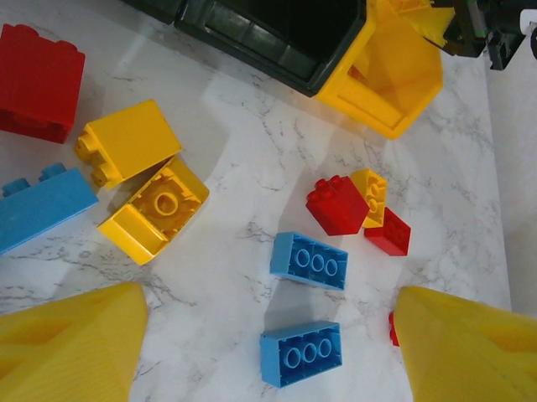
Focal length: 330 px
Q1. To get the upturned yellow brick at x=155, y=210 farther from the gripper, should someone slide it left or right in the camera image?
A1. left

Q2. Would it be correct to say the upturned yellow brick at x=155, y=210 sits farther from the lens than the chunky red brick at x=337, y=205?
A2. no

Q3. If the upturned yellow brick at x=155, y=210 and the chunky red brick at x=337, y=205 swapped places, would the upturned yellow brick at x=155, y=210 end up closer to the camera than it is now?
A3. no

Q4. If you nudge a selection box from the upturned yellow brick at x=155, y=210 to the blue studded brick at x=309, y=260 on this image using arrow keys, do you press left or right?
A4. right

